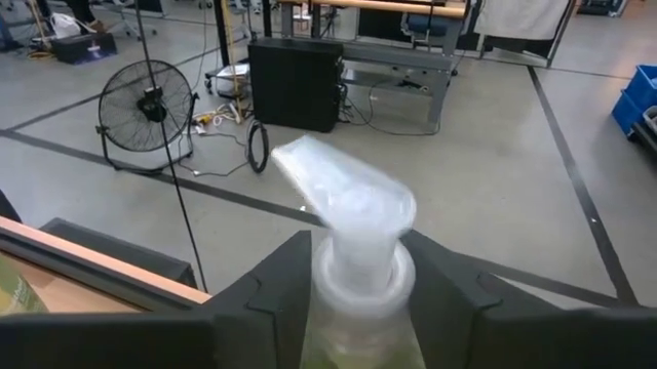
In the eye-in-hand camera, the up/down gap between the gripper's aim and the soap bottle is 0.8 centimetres down.
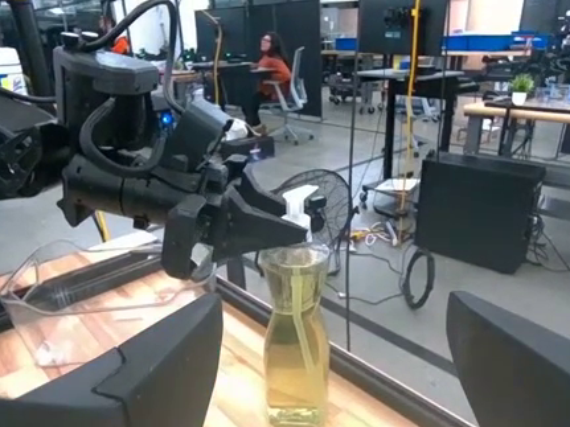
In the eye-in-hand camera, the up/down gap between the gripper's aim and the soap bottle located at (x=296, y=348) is 18.4 centimetres down.
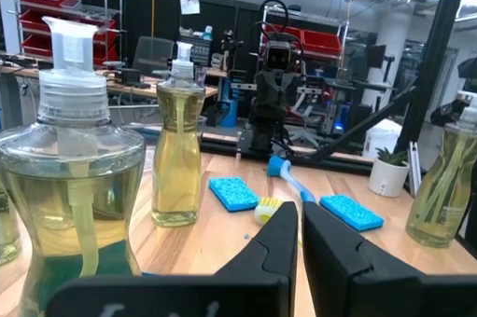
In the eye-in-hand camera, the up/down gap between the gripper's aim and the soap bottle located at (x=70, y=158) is 1.5 centimetres up.
